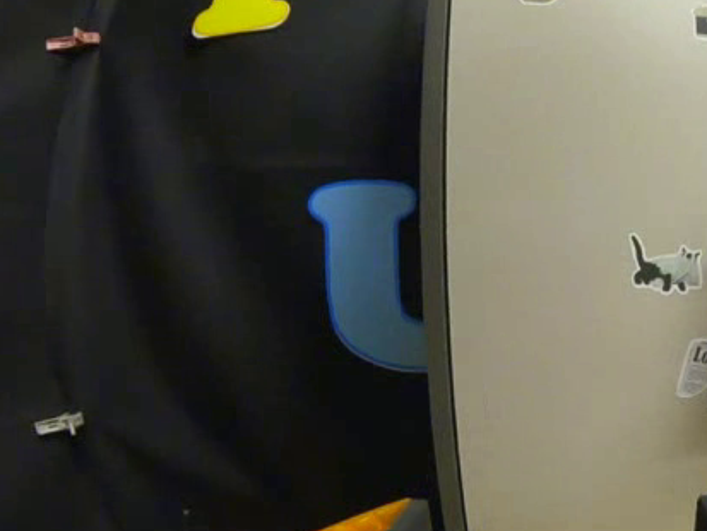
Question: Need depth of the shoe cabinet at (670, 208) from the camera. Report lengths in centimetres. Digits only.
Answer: 31.7

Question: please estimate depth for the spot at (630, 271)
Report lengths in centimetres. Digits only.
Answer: 33.0

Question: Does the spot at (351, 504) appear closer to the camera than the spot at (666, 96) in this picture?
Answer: No.

